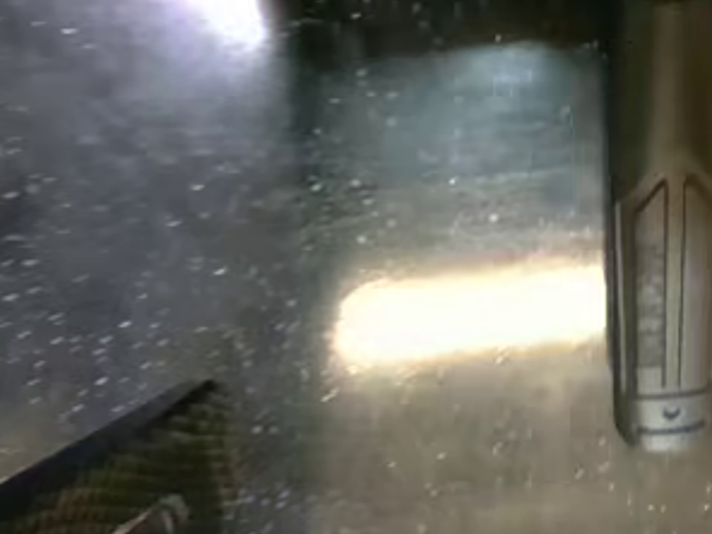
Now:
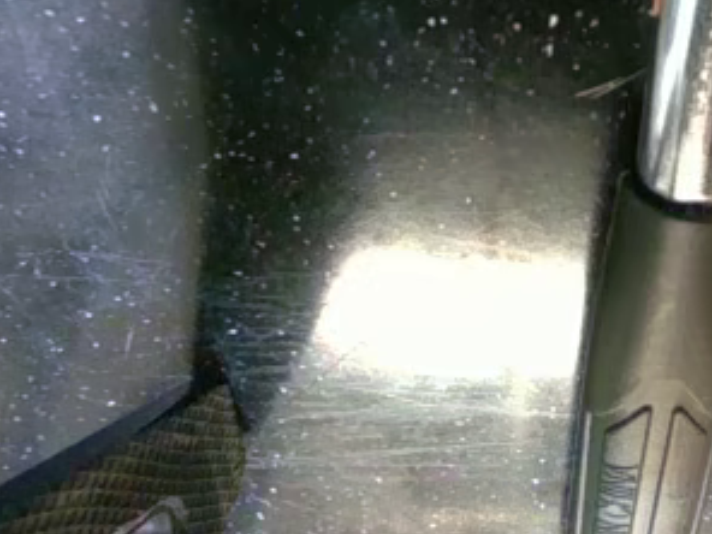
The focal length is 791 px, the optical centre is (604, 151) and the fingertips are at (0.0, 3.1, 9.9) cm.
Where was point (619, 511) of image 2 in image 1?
[653, 291]
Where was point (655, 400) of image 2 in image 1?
[668, 172]
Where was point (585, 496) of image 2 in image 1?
[623, 284]
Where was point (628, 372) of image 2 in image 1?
[643, 154]
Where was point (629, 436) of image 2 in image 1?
[651, 213]
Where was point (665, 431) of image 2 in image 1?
[680, 203]
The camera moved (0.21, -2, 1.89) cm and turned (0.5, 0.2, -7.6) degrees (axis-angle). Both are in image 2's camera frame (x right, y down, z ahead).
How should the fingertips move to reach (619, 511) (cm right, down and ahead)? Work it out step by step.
In image 1: (653, 291)
Lens distortion: small
Without the rotation = (653, 291) rotated by (-0.5, -0.2, 7.6) degrees = (631, 303)
Disparity in y = 303 - 511 = -208 px
Pixels from centre = 303 - 151 = 152 px
Depth = (focal length * move down - pixels from centre * move ahead) / disparity = (791 * (-2) - 152 * 1.89) / (-208) = (-1582 - 287.28) / (-208) = -1869.28 / (-208) = 9.0 cm
Right of the camera = (x - centre x) * depth / focal length = (619 - 604) * 9.0 / 791 = 0.2 cm
Down from the camera = (y - centre y) * depth / focal length = (511 - 151) * 9.0 / 791 = 4.1 cm
From the fingertips = (right, down, depth) - fingertips = (0.2, 4.1, 9.0) - (0.0, 3.1, 9.9) = (0.2, 1.0, -0.9) cm
Between the fingers? yes
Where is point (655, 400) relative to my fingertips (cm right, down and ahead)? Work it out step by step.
In image 1: (668, 172)
Lens distortion: small
Without the rotation = (668, 172) rotated by (-0.5, -0.2, 7.6) degrees = (661, 187)
Disparity in y = 187 - 400 = -213 px
Pixels from centre = 187 - 151 = 36 px
Depth = (focal length * move down - pixels from centre * move ahead) / disparity = (791 * (-2) - 36 * 1.89) / (-213) = (-1582 - 68.04) / (-213) = -1650.04 / (-213) = 7.7 cm
Right of the camera = (x - centre x) * depth / focal length = (655 - 604) * 7.7 / 791 = 0.5 cm
Down from the camera = (y - centre y) * depth / focal length = (400 - 151) * 7.7 / 791 = 2.4 cm
From the fingertips = (right, down, depth) - fingertips = (0.5, 2.4, 7.7) - (0.0, 3.1, 9.9) = (0.5, -0.7, -2.2) cm
Between the fingers? maybe
